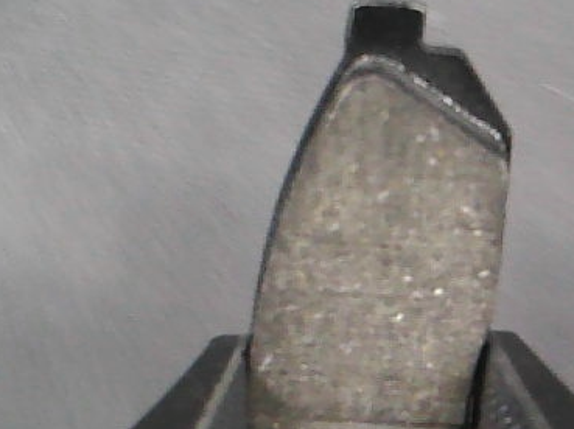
Distance from camera to point (394, 246): does it exceed 8 cm?
yep
Checking: how far is point (63, 101) from my camera right now? Reply in plain English.
In this image, the depth of point (63, 101) is roughly 24.1 cm.
distance from point (63, 101) to point (514, 87)? Reply in plain English.
The straight-line distance between point (63, 101) and point (514, 87) is 13.4 cm.
Depth-wise, point (318, 78) or point (501, 126): which comes first? Reply in plain English.
When point (318, 78) and point (501, 126) are compared by distance to the camera, the closer is point (501, 126).
Estimate how far from the lens point (532, 415) is. Reply in plain English.
Point (532, 415) lies at roughly 9.1 cm from the camera.
If you measured straight from point (318, 78) to point (501, 126) with a ruler, what would you get? Reply in plain English.
Going straight from point (318, 78) to point (501, 126) covers 11.2 cm.
Is the distance from the camera to point (514, 87) smaller than the distance from the camera to point (22, 352)?
yep
